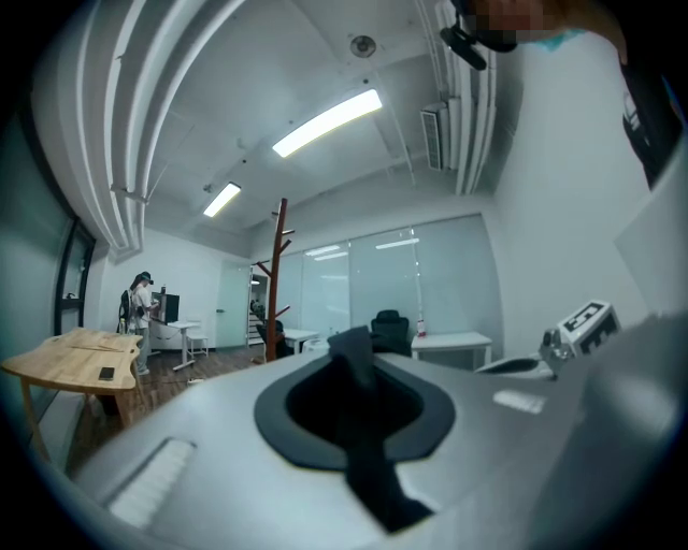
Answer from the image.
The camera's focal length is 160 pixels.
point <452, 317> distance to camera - 2.0 meters
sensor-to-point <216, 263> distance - 3.6 meters
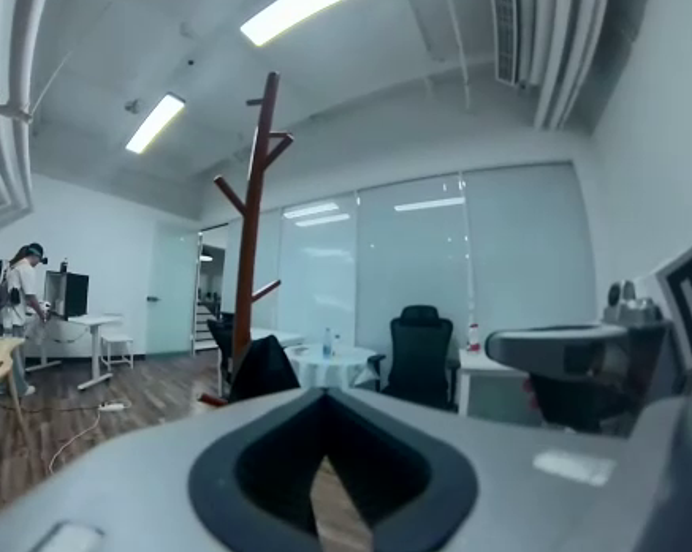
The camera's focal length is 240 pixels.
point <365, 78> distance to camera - 2.2 meters
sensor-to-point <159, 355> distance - 3.3 meters
